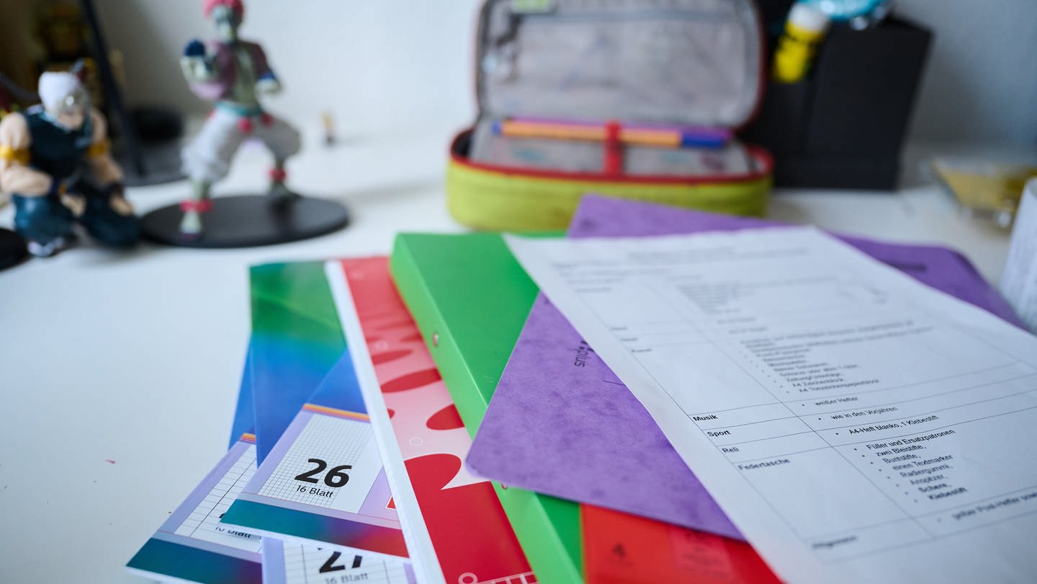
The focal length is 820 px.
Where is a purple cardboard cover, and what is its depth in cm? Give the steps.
Pixel: (600, 412)
Edges: (471, 466), (948, 249)
Size in the image = √((948 − 471)² + (466 − 249)²) = 524 px
True size ≈ 22.5 cm
Distance = focal length × true size ÷ size in the image = 820 × 22.5 ÷ 524 = 35.2 cm
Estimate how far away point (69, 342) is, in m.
0.462
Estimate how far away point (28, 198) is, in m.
0.514
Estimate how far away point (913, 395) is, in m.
0.377
